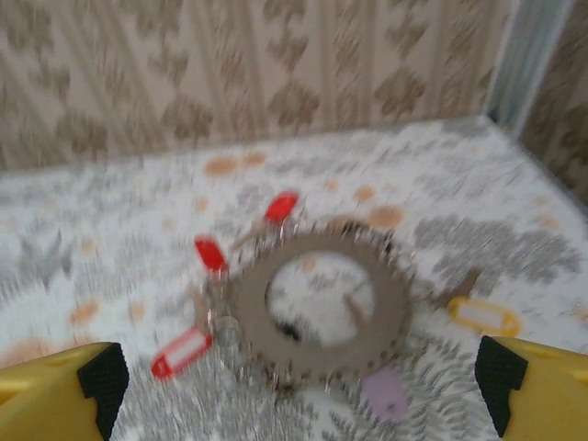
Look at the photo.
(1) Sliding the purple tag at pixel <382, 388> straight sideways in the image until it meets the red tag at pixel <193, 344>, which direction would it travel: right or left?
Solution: left
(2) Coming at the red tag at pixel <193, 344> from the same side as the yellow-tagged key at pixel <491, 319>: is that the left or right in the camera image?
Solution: right
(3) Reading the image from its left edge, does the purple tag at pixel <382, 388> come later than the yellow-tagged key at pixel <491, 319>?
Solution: no
